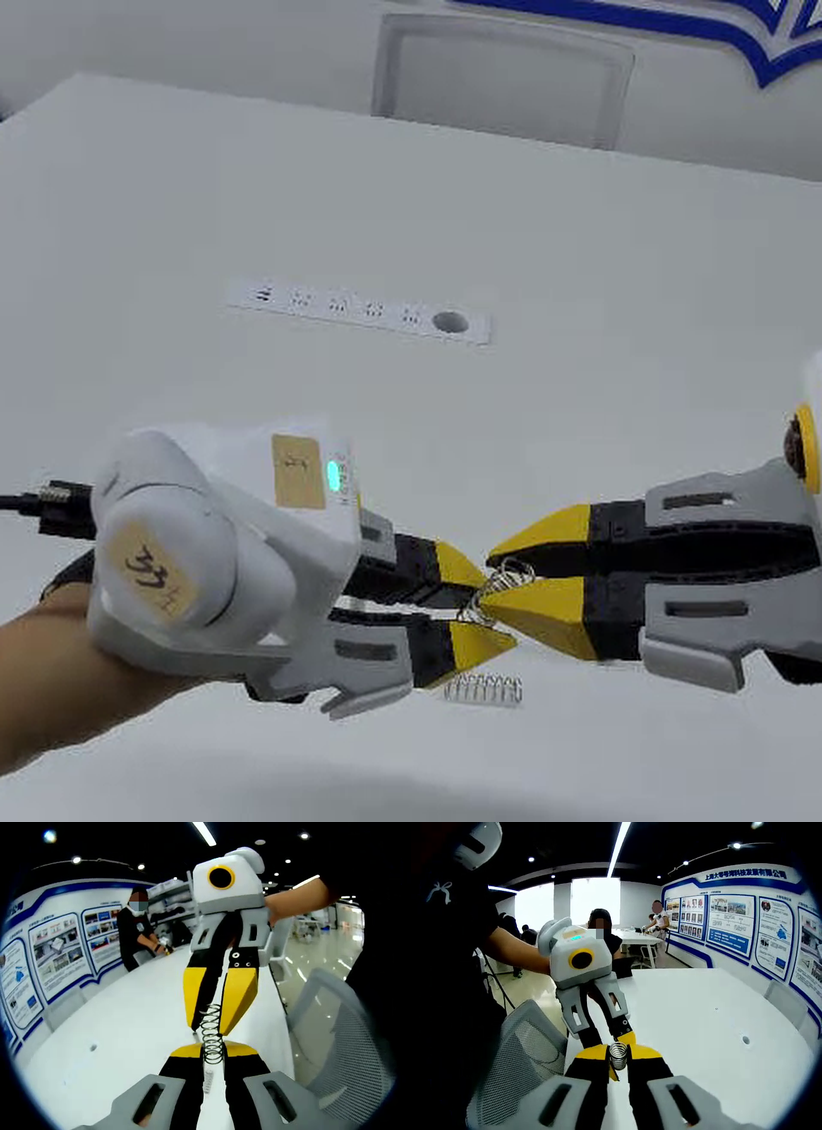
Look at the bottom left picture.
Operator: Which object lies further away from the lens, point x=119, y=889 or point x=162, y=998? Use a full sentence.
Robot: Seen from the camera, of point x=119, y=889 and point x=162, y=998 the further one is point x=119, y=889.
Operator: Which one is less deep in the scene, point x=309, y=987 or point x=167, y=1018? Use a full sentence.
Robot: Out of point x=309, y=987 and point x=167, y=1018, closest to the camera is point x=309, y=987.
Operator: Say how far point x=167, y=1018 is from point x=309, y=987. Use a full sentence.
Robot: Taking depth into account, point x=167, y=1018 and point x=309, y=987 are 17.2 inches apart.
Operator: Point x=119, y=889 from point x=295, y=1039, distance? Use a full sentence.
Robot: In the real scene, point x=119, y=889 and point x=295, y=1039 are separated by 128.4 inches, point to point.
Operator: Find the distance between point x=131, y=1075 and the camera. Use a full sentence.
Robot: Looking through the camera, point x=131, y=1075 is about 9.2 inches away.
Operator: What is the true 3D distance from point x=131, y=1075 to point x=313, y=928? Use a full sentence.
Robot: In the real scene, point x=131, y=1075 and point x=313, y=928 are separated by 210.8 inches, point to point.
